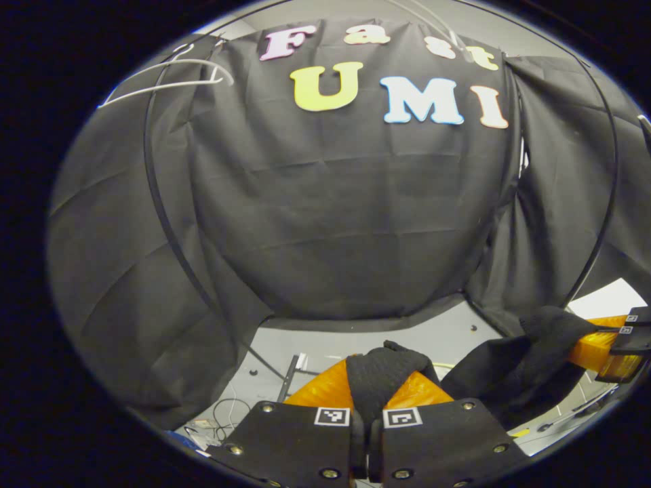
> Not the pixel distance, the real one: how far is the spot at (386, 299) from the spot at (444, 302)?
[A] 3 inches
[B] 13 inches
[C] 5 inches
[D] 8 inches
B
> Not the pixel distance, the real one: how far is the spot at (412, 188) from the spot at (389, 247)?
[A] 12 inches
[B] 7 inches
A
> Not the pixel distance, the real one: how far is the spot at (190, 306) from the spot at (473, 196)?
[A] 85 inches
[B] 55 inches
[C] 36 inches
B
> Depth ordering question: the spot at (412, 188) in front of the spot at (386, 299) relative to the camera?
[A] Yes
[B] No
A
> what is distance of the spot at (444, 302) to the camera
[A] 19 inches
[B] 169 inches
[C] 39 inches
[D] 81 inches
C
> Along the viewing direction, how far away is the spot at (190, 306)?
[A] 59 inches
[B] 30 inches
B
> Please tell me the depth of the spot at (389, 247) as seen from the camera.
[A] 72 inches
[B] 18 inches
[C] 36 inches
C
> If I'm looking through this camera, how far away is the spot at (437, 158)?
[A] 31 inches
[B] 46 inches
A
